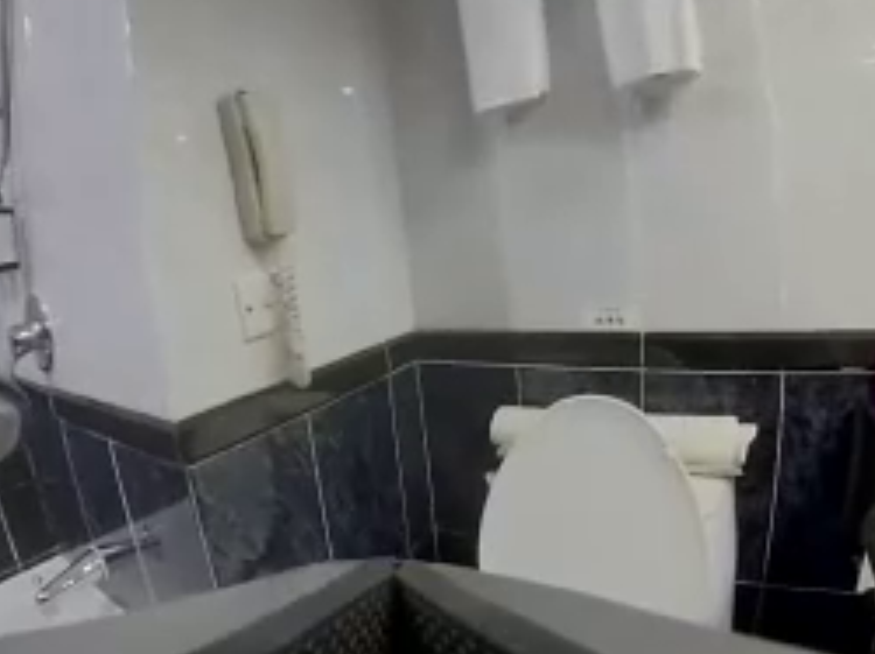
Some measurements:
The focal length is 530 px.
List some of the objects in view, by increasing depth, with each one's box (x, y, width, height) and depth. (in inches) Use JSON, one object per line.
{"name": "white wall telephone", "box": [217, 91, 95, 294], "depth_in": 27.0}
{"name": "white towel", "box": [490, 406, 270, 73], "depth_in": 28.8}

